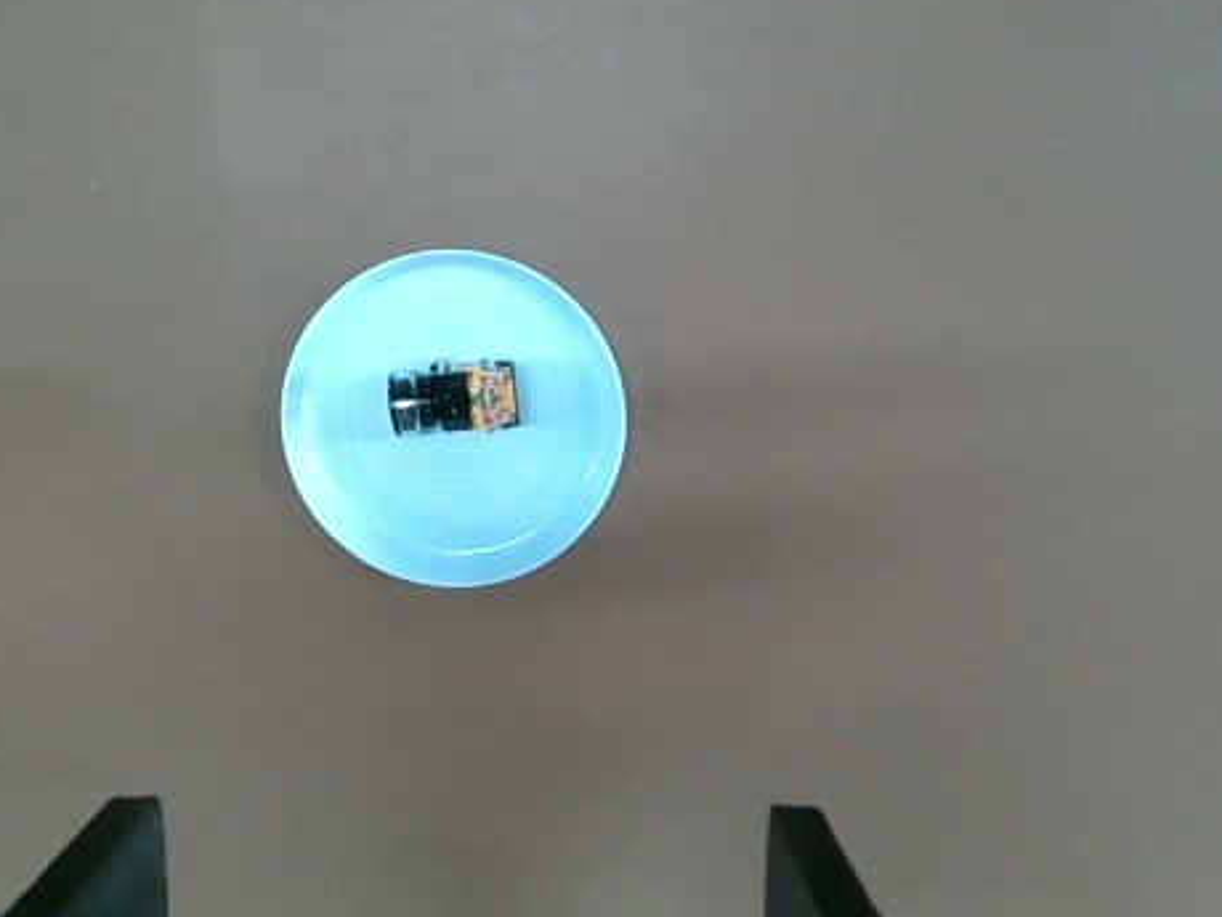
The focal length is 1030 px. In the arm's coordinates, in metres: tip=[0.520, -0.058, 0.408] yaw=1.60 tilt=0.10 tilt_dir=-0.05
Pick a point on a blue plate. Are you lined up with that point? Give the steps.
Blue plate: pixel (564, 482)
Spot straight below the gripper: (521, 406)
Error right in the image ≈ 0.024 m
Error up in the image ≈ -0.044 m
Image right, in the arm's axes = (cos(yaw), sin(yaw)) = (cos(1.60), sin(1.60)) = (-0.029, 1.000)
Image up, in the arm's axes = (-sin(yaw), cos(yaw)) = (-1.000, -0.029)
Move = error right · image right + error up · image up = 0.024 · (-0.029, 1.000) + (-0.044) · (-1.000, -0.029) = (0.043, 0.025) m
New position = tip + move = (0.520, -0.058) + (0.043, 0.025) = (0.563, -0.033) m
Distance to move = √(0.043² + 0.025²) = 0.050 m
Lined up (within 0.02 m)? 0.050 ≥ 0.02, so no
